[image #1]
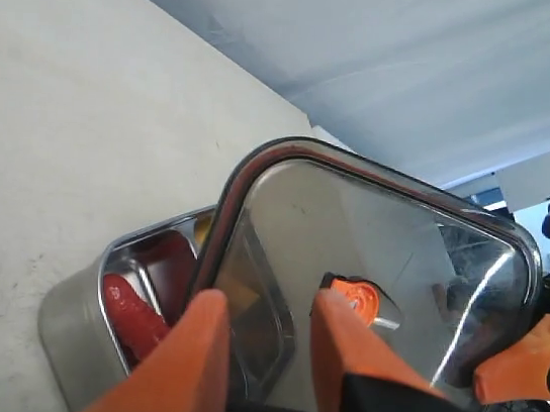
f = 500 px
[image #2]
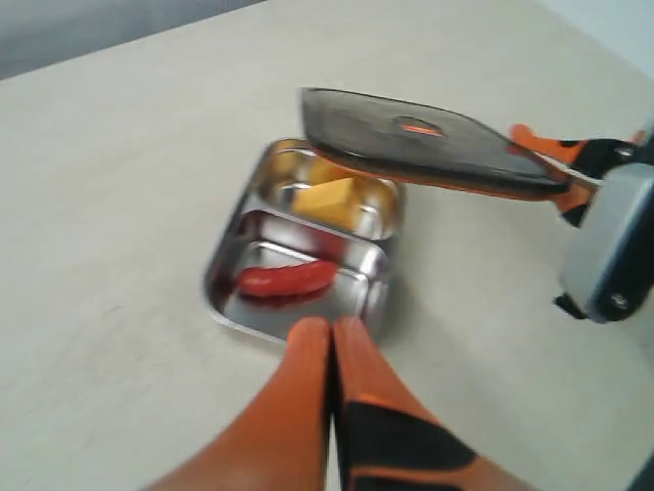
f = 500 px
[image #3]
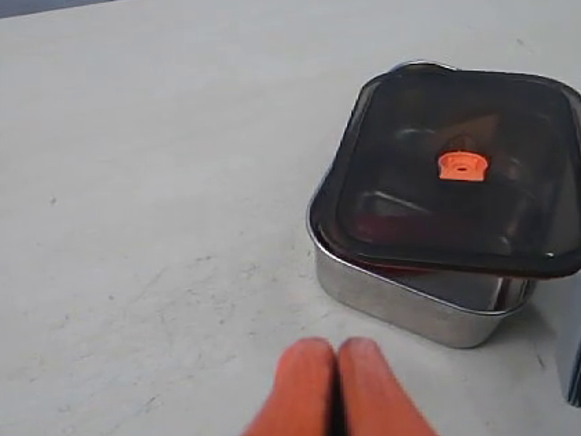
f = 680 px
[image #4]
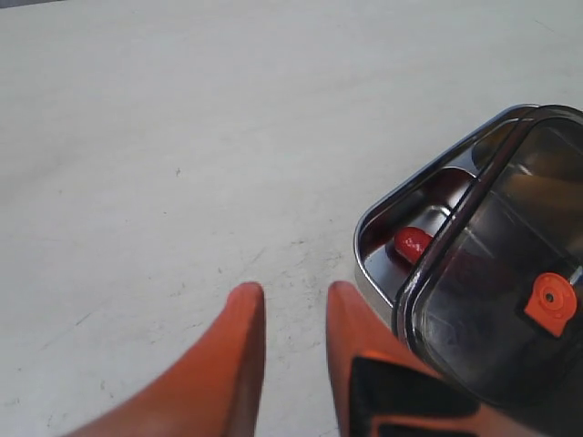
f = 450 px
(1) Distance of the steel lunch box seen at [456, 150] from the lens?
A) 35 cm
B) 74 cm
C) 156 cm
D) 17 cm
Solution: A
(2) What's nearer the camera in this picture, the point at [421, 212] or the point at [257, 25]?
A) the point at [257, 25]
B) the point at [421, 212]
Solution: B
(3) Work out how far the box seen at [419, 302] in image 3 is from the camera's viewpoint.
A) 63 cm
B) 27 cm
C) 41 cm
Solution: C
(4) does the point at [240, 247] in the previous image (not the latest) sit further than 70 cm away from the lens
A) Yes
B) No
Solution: B
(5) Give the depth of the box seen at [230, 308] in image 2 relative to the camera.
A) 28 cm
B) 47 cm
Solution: B
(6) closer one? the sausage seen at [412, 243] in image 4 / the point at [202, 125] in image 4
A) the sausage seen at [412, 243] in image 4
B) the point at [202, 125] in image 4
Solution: A
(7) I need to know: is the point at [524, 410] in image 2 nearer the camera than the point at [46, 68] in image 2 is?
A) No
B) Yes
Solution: B
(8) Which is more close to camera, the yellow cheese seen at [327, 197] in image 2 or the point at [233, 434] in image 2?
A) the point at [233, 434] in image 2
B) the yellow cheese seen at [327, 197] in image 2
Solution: A
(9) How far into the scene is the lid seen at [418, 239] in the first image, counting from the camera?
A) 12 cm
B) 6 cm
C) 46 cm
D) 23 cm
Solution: D
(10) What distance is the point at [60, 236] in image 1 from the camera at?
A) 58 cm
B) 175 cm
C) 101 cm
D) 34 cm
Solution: D
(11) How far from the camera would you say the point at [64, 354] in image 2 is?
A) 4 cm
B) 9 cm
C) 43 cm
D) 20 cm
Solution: C
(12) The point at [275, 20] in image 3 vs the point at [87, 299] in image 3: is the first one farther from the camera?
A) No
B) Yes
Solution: B
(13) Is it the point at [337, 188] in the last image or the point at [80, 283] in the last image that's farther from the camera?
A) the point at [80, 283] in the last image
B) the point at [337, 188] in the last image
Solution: B
